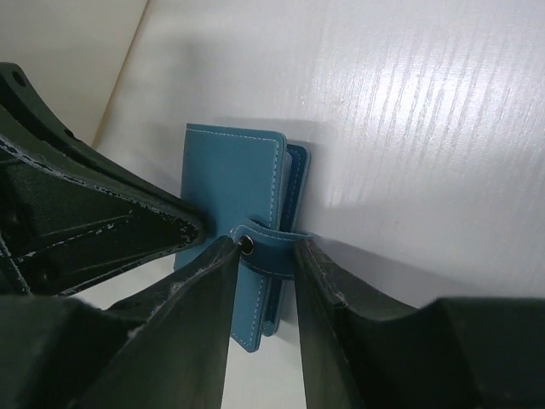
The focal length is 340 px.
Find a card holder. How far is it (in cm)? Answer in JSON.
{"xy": [243, 175], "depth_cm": 16.0}
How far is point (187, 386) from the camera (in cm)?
6.9
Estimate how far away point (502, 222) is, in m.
0.116
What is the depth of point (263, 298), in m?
0.156
